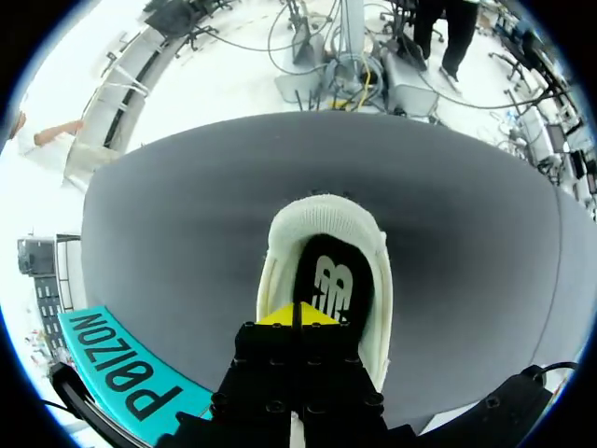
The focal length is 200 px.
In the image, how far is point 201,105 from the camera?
47.55 inches

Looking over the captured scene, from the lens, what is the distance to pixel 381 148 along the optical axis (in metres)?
0.177

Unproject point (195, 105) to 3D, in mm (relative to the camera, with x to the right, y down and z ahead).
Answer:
(-865, -1026, 1228)

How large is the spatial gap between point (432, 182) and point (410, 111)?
907 mm

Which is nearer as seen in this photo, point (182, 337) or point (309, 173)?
point (309, 173)

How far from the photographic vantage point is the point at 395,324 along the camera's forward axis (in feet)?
0.535

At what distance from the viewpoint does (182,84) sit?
1.325m

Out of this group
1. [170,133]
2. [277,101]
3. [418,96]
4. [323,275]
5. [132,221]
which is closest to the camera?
[323,275]

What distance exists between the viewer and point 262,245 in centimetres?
19.6

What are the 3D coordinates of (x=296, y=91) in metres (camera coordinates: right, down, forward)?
(-0.017, -0.659, 0.776)

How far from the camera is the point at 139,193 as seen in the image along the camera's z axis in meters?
0.249

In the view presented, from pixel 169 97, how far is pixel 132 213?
2.023m

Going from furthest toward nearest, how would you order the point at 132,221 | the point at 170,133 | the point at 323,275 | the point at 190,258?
1. the point at 170,133
2. the point at 132,221
3. the point at 190,258
4. the point at 323,275

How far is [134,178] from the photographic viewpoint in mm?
257

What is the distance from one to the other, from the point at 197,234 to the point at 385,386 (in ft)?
0.949

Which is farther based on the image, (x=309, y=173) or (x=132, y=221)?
(x=132, y=221)

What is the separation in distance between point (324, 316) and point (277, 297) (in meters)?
0.035

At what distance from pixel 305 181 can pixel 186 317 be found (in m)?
0.230

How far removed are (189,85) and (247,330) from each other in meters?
2.143

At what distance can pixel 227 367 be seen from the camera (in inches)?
7.81

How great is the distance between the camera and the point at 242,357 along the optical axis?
68 mm

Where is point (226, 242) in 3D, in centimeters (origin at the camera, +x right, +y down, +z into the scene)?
(-8.0, 1.4, 20.5)

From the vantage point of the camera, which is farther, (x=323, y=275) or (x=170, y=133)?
(x=170, y=133)
